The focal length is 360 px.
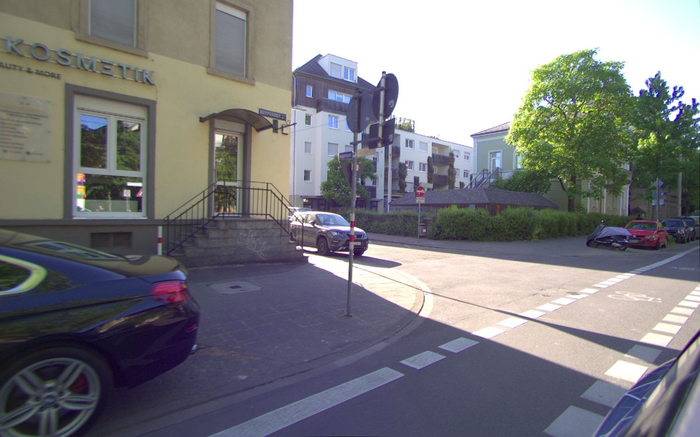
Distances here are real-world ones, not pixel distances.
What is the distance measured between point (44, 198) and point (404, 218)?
19246 mm

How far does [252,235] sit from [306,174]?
1147 inches

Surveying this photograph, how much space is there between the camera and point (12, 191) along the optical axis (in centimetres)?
694

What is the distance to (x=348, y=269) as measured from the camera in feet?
29.1

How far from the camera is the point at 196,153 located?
9.16 metres

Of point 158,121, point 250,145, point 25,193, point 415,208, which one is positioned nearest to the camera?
point 25,193

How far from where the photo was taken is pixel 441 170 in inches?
2198

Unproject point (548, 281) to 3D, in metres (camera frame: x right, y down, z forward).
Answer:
(4.60, 1.47, 8.22)

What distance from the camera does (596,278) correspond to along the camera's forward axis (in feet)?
28.6

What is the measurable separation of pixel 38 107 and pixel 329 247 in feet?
27.7

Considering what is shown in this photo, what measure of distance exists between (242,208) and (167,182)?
6.71ft

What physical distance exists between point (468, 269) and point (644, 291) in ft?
12.6

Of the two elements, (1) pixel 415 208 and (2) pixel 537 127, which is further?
(2) pixel 537 127

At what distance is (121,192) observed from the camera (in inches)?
344

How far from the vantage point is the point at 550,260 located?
1211cm

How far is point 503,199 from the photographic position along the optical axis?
69.5 feet

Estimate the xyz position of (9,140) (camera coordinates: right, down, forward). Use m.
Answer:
(-6.41, -1.35, 6.90)

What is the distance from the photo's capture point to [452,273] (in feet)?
30.6

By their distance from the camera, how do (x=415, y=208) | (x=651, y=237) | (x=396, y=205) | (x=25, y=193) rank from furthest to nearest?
(x=396, y=205) > (x=415, y=208) > (x=651, y=237) > (x=25, y=193)

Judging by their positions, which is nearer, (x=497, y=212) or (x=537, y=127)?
(x=497, y=212)

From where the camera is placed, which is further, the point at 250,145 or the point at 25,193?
the point at 250,145

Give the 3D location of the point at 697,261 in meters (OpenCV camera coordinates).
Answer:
(12.36, 1.59, 12.70)

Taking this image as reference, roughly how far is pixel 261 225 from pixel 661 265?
12243mm
